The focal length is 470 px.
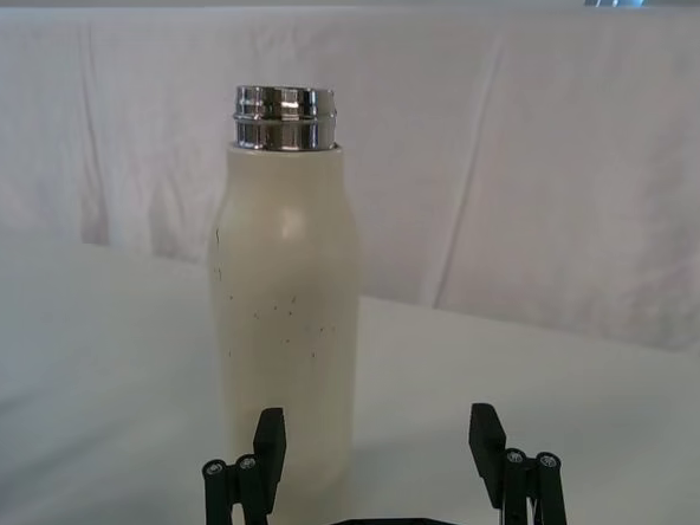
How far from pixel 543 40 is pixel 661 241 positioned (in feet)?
0.78

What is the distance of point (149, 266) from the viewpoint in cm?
60.7

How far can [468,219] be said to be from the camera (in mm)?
524

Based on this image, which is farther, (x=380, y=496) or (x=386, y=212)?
(x=386, y=212)

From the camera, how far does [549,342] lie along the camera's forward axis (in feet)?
1.49

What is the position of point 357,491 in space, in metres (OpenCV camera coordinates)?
(0.005, 0.139, 0.280)

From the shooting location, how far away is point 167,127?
25.04 inches

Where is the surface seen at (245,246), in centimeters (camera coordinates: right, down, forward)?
(-3.9, -0.6, 17.5)

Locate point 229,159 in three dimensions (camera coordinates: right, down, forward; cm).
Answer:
(-4.6, -4.0, 18.0)

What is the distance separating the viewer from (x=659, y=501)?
10.87 inches

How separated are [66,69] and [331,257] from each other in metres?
0.68

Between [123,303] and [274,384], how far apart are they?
37.9cm

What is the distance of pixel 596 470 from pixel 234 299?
0.881ft

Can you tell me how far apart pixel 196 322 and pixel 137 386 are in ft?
0.36

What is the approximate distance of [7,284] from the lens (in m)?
0.54

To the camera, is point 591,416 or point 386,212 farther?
point 386,212

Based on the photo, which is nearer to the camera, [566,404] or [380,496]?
[380,496]

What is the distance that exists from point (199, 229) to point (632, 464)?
0.58 meters

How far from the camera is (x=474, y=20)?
464 millimetres

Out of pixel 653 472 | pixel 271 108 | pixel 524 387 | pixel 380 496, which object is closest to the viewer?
pixel 271 108

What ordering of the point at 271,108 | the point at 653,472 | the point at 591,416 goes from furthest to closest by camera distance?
the point at 591,416, the point at 653,472, the point at 271,108

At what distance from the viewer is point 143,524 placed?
0.26m

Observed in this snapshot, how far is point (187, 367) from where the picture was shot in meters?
0.40
